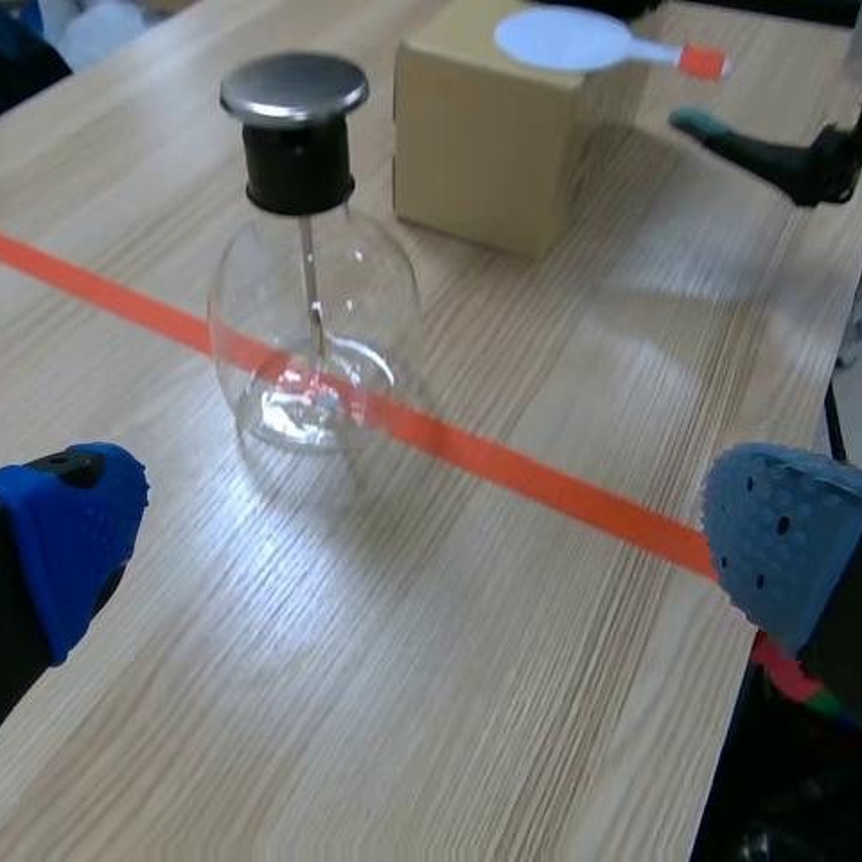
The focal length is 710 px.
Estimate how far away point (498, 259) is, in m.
0.411
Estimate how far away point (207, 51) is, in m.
0.583
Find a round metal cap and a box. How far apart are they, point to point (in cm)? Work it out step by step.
Round metal cap: at (282, 90), depth ≈ 22.6 cm
Box: at (505, 139), depth ≈ 36.3 cm
Difference across the image ≈ 10.7 cm
Depth difference = 36.3 − 22.6 = 13.7 cm
Straight-line distance = √(difference across the image² + depth difference²) = √(10.7² + 13.7²) = 17.4 cm
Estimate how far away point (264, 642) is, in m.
0.276
